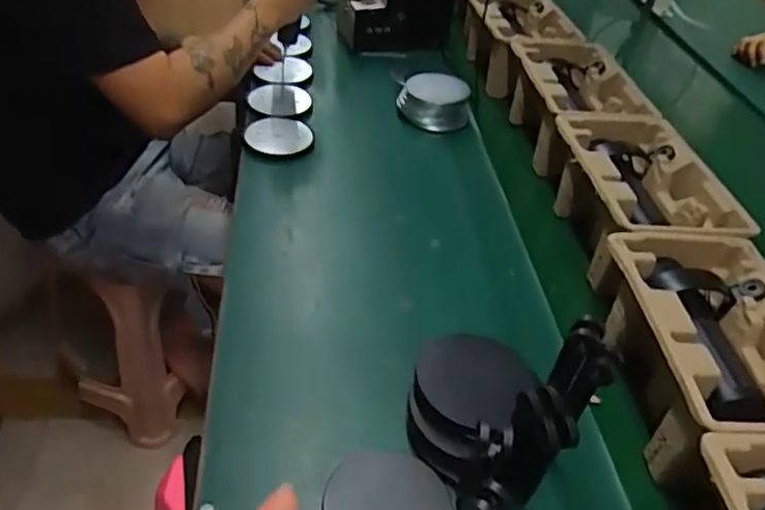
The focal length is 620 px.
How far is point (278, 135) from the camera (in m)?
0.89
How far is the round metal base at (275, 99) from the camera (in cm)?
98.5
